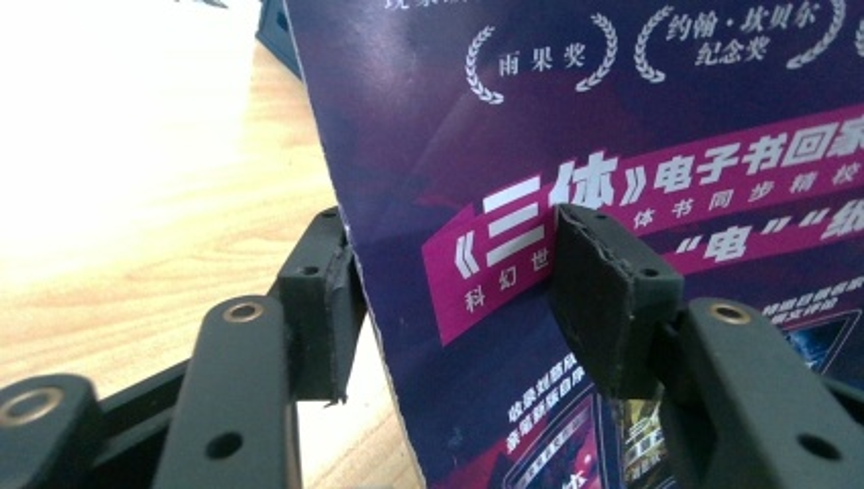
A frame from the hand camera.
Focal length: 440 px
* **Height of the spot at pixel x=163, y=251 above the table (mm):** 0
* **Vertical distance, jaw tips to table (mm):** 116
